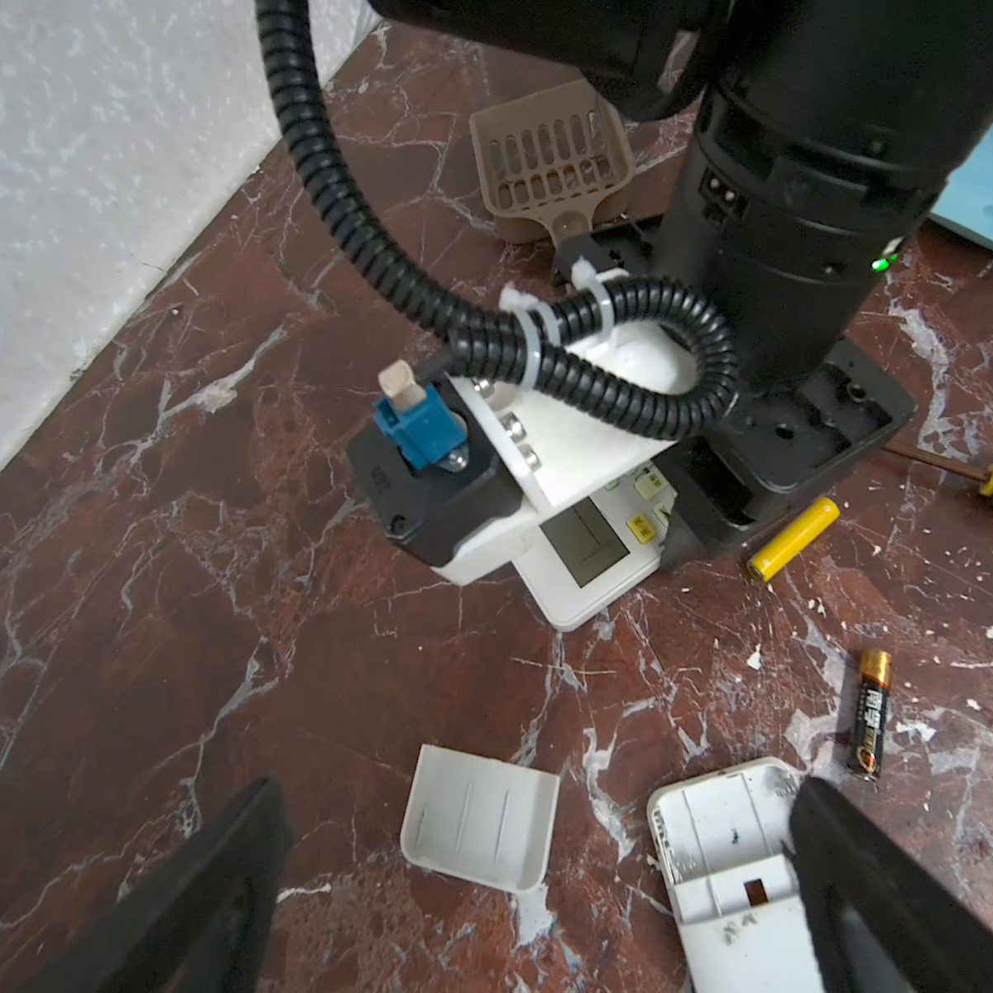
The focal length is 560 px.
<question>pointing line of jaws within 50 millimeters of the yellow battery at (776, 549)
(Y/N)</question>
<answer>N.</answer>
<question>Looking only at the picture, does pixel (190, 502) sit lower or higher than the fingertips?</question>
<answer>Higher.</answer>
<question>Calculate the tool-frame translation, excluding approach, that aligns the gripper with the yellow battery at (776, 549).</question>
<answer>Right 99 millimeters and down 33 millimeters.</answer>
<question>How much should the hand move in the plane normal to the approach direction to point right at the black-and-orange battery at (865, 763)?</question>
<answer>Right 115 millimeters and down 77 millimeters.</answer>
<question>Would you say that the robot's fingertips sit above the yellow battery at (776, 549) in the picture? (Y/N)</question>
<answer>N.</answer>
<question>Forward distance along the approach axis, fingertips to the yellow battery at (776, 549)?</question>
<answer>132 millimeters.</answer>
